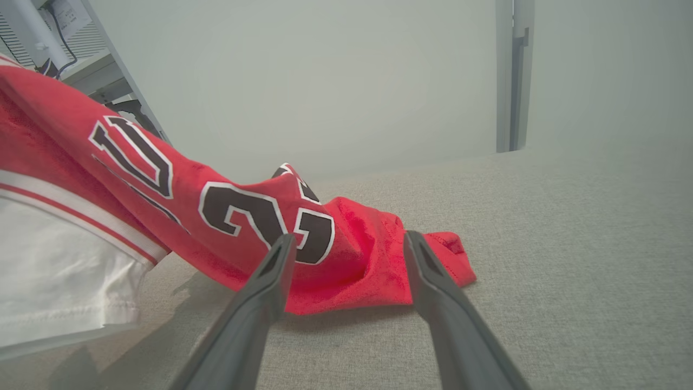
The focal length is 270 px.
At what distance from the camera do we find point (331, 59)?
60.7cm

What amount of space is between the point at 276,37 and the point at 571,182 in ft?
2.019

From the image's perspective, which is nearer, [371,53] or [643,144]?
[643,144]

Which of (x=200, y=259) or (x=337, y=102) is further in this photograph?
(x=337, y=102)

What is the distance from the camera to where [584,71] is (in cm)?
53.4

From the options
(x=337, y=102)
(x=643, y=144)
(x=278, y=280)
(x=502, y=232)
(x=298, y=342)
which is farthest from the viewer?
(x=337, y=102)

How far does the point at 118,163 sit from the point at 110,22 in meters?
0.760

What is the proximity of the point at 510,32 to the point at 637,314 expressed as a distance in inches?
22.62

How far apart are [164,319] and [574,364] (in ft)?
1.161

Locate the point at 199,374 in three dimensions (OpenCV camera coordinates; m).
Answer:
(-0.031, 0.038, 0.055)

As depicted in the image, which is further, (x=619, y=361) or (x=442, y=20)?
(x=442, y=20)

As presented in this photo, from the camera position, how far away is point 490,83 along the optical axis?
0.589 metres

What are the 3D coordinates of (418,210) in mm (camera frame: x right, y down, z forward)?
(85, 20, 313)

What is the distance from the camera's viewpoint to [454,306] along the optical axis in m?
0.072

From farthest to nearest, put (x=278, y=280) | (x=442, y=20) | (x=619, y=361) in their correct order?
(x=442, y=20) → (x=619, y=361) → (x=278, y=280)

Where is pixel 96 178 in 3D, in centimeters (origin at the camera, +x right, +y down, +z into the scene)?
(-17.2, -1.1, 17.7)

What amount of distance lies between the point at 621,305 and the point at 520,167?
8.16 inches

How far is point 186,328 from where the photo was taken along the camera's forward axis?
0.255 meters

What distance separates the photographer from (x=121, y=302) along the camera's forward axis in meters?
0.183

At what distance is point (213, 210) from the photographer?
0.151m

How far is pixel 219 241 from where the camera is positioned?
6.47 inches

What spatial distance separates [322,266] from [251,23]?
621 millimetres

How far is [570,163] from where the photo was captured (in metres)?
0.321
